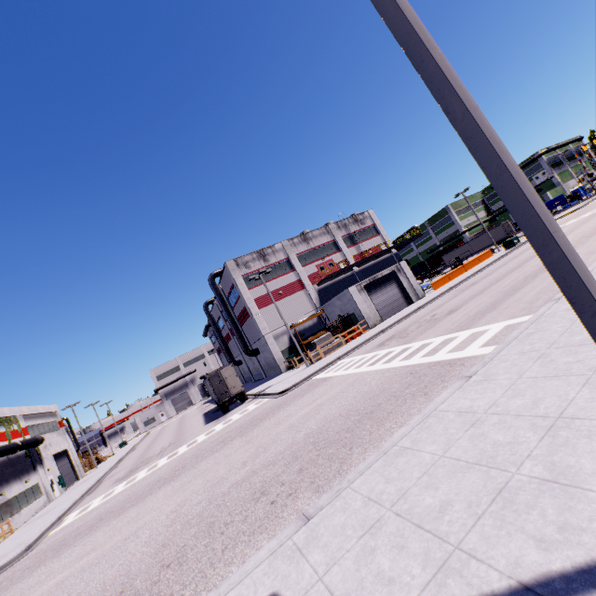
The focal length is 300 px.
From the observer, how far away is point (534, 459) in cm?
395

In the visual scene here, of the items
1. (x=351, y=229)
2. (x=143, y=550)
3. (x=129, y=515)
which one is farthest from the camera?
(x=351, y=229)

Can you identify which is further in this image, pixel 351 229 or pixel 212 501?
pixel 351 229

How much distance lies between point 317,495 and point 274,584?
2.29 metres

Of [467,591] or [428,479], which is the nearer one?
[467,591]

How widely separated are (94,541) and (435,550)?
13.8 metres

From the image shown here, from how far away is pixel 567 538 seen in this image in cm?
284

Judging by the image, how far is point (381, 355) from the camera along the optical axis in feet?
55.7

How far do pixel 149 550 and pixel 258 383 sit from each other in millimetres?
31599

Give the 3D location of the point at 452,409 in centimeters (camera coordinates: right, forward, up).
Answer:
(328, 634, -237)

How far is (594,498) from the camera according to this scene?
3.07 metres

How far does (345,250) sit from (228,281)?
664 inches

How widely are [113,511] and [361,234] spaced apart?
4090 cm

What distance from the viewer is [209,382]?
27.9 meters

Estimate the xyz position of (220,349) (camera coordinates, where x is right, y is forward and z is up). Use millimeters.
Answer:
(-17369, 66562, -11544)

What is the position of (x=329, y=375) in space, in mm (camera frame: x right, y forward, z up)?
(2020, 19297, -5035)

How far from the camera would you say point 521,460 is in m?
4.04

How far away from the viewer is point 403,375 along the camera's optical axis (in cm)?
1122

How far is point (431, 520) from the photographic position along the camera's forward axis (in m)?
3.86

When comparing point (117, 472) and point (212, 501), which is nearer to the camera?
point (212, 501)

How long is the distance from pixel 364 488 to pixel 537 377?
3969 millimetres

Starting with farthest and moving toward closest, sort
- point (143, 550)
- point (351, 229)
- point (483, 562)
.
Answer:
point (351, 229) → point (143, 550) → point (483, 562)

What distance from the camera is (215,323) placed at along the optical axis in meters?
52.0
